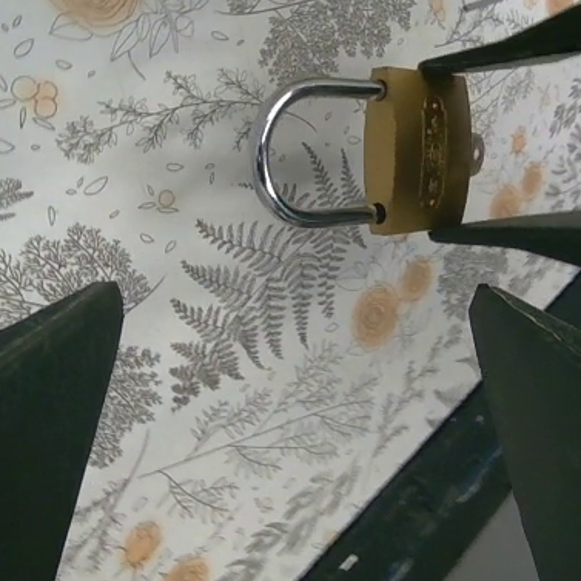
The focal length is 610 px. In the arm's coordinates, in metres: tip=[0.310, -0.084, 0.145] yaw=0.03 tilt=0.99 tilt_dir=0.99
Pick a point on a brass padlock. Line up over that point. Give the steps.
Brass padlock: pixel (423, 147)
Where the gripper would land: (92, 241)
Gap right in the image ≈ 0.102 m
Gap up in the image ≈ 0.039 m
Image right, in the arm's axes = (cos(yaw), sin(yaw)) = (cos(0.03), sin(0.03)) = (1.000, 0.030)
Image up, in the arm's axes = (-sin(yaw), cos(yaw)) = (-0.030, 1.000)
Move = gap right × image right + gap up × image up = 0.102 × (1.000, 0.030) + 0.039 × (-0.030, 1.000) = (0.101, 0.042) m
New position = tip + move = (0.310, -0.084) + (0.101, 0.042) = (0.411, -0.042) m
Length of the move = √(0.101² + 0.042²) = 0.109 m
Lined up to begin with (within 0.02 m)? 0.109 ≥ 0.02, so no
